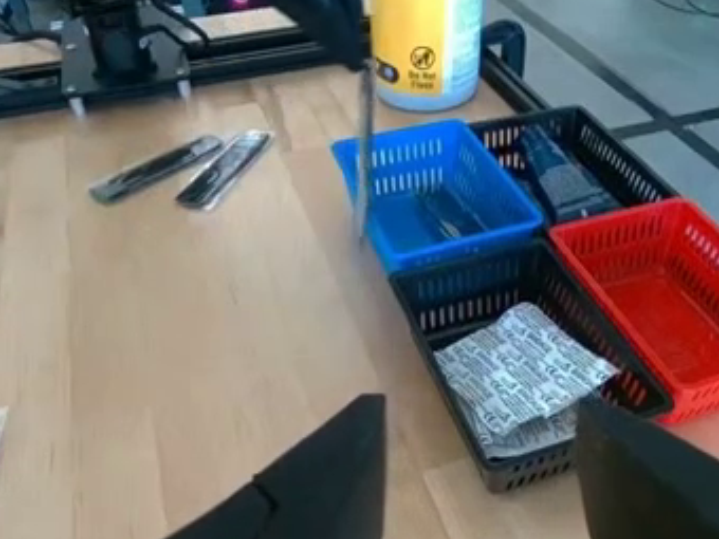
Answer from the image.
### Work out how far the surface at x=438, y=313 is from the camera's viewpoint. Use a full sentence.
Looking through the camera, the surface at x=438, y=313 is about 46 centimeters away.

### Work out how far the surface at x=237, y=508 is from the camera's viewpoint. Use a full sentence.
Looking through the camera, the surface at x=237, y=508 is about 7 centimeters away.

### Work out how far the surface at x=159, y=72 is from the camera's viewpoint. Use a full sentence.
Looking through the camera, the surface at x=159, y=72 is about 75 centimeters away.

